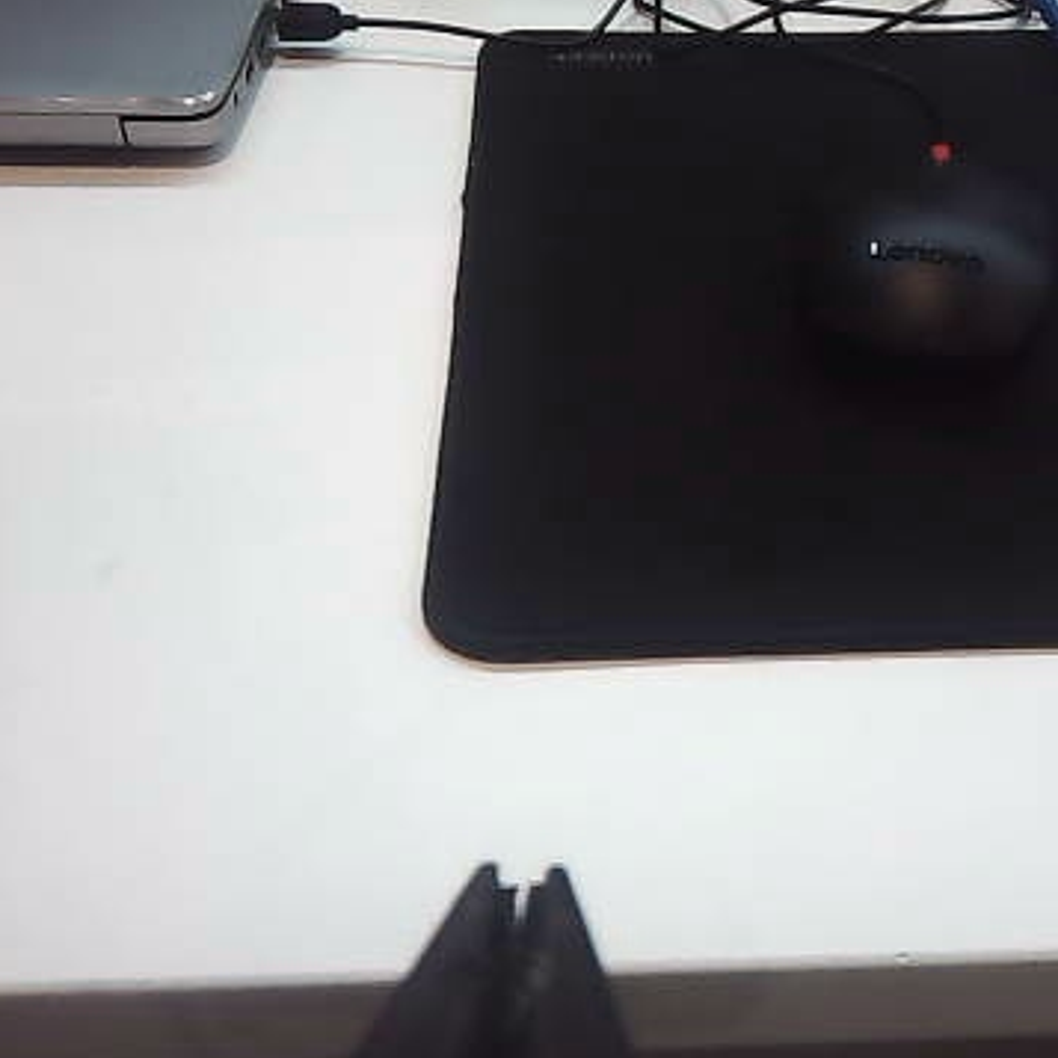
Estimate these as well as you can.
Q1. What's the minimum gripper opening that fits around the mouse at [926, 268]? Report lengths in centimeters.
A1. Roughly 6.0 cm.

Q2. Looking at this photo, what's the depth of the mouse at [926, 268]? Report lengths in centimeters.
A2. Roughly 32.1 cm.

